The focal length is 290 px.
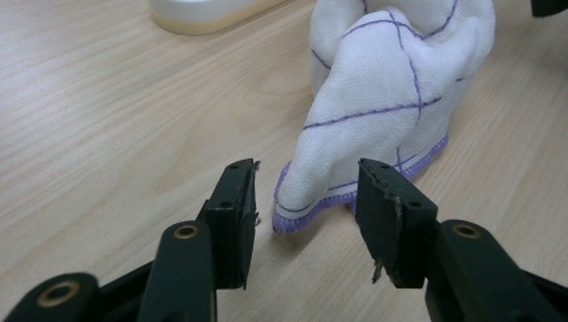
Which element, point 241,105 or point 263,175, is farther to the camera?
point 241,105

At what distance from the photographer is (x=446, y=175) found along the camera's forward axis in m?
0.16

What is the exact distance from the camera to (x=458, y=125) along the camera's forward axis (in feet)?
0.61

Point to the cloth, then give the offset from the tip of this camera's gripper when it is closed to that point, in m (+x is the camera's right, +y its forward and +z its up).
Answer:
(394, 86), offset (0.038, 0.010, 0.039)

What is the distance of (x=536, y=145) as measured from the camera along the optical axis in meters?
0.18

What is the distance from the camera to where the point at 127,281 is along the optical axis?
0.205 ft

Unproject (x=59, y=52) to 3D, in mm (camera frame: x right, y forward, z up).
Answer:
(-145, 186, 70)

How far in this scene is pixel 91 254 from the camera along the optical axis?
4.74 inches

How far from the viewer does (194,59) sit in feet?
0.64

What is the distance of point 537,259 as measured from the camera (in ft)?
0.46

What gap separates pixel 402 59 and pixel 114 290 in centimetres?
12.8

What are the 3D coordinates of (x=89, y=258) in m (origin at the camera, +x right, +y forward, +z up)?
(-0.081, 0.119, -0.040)

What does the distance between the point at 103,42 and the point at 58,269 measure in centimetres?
15.1

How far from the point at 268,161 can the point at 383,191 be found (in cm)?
8.5

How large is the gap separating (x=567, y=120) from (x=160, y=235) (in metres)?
0.27

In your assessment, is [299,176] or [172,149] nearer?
[299,176]

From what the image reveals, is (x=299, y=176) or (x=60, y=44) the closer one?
(x=299, y=176)

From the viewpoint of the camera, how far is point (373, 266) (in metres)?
0.13
